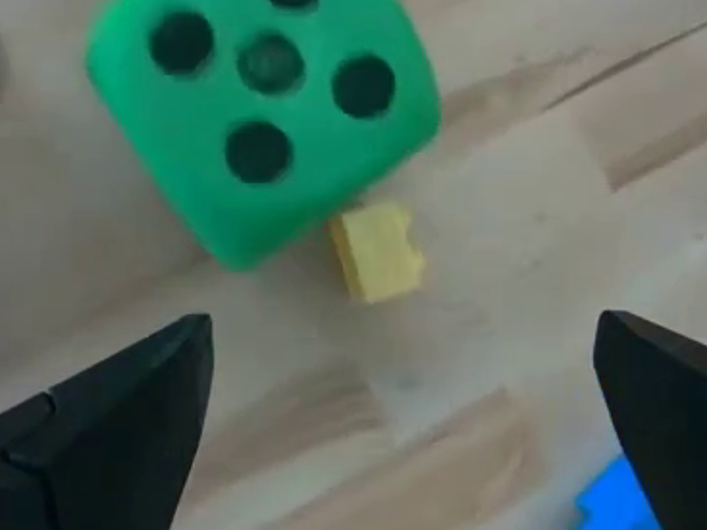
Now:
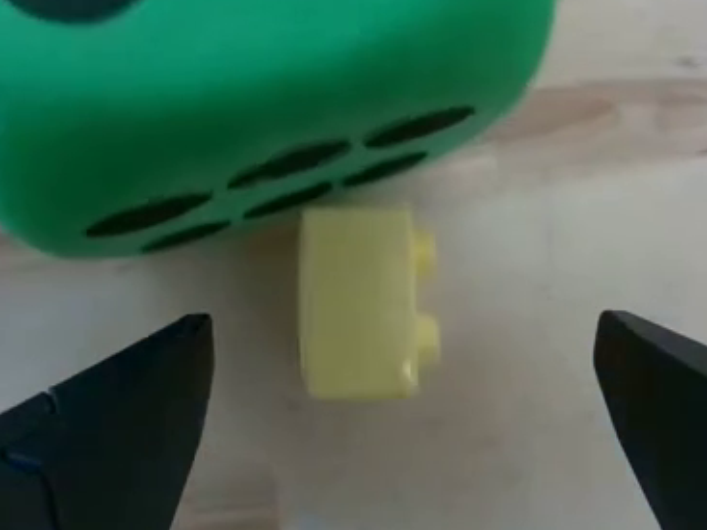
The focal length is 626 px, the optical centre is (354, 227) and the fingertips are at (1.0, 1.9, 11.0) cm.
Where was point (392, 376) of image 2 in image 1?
[407, 286]
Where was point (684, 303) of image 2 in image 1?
[550, 199]
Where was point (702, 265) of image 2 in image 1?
[555, 174]
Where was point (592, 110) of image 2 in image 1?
[476, 102]
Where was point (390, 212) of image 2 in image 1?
[384, 205]
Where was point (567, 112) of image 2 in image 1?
[463, 105]
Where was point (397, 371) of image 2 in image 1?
[409, 282]
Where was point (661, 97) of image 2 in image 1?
[510, 84]
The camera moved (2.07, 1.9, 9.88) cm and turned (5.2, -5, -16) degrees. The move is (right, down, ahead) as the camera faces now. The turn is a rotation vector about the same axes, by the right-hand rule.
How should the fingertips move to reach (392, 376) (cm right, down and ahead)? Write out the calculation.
In image 1: (407, 286)
Lens distortion: small
Corrected for the turn = (407, 286) rotated by (-5.2, 5, 16) degrees = (436, 365)
Disparity in x = 436 - 392 = 44 px
Pixels from centre = 436 - 354 = 82 px
Depth = (focal length * move right - pixels from centre * move ahead) / disparity = (626 * 2.07 - 82 * 9.88) / 44 = (1295.82 - 810.16) / 44 = 485.66 / 44 = 11.0 cm
Right of the camera = (x - centre x) * depth / focal length = (392 - 354) * 11.0 / 626 = 0.7 cm
Down from the camera = (y - centre y) * depth / focal length = (376 - 227) * 11.0 / 626 = 2.6 cm
Offset = (right, down, depth) - fingertips = (0.7, 2.6, 11.0) - (1.0, 1.9, 11.0) = (-0.3, 0.7, 0.0) cm
Between the fingers? yes
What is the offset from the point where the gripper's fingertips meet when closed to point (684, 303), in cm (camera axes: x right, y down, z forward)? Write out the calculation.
In image 1: (550, 199)
Lens distortion: small
Corrected for the turn = (550, 199) rotated by (-5.2, 5, 16) degrees = (604, 320)
Disparity in x = 604 - 684 = -80 px
Pixels from centre = 604 - 354 = 250 px
Depth = (focal length * move right - pixels from centre * move ahead) / disparity = (626 * 2.07 - 250 * 9.88) / (-80) = (1295.82 - 2470) / (-80) = -1174.18 / (-80) = 14.7 cm
Right of the camera = (x - centre x) * depth / focal length = (684 - 354) * 14.7 / 626 = 7.7 cm
Down from the camera = (y - centre y) * depth / focal length = (303 - 227) * 14.7 / 626 = 1.8 cm
Offset = (right, down, depth) - fingertips = (7.7, 1.8, 14.7) - (1.0, 1.9, 11.0) = (6.7, -0.1, 3.7) cm
Between the fingers? no
